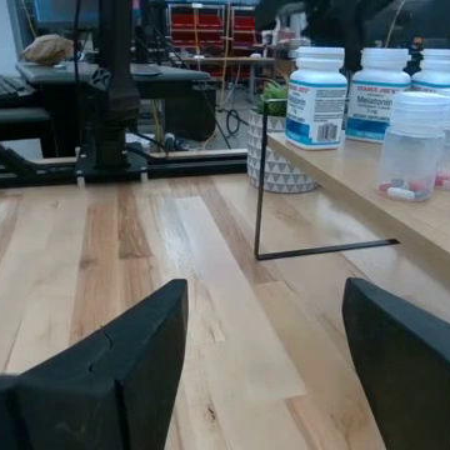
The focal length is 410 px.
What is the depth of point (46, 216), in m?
0.577
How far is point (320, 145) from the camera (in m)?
0.354
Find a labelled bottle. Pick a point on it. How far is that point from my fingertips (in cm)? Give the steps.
Where the fingertips would meet: pixel (269, 297), depth ≈ 10.9 cm
Labelled bottle: pixel (318, 83), depth ≈ 33.5 cm
Ahead = object depth - fingertip depth = 33.5 - 10.9 = 22.6 cm
Right of the fingertips ≈ 6.3 cm
Down from the fingertips ≈ -13.9 cm
Straight-line distance = sqrt(ahead^2 + right^2 + down^2) = sqrt(22.6^2 + 6.3^2 + (-13.9)^2) = 27.3 cm
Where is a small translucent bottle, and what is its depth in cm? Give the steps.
Position in the image: (415, 133)
Edges: (402, 200), (423, 92)
Apparent span = sqrt((423 - 402)^2 + (200 - 92)^2) = 110 px
Physical span ≈ 6.4 cm
Distance from the camera = focal length * physical span / apparent span = 410 * 6.4 / 110 = 23.9 cm
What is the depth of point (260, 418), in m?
0.279
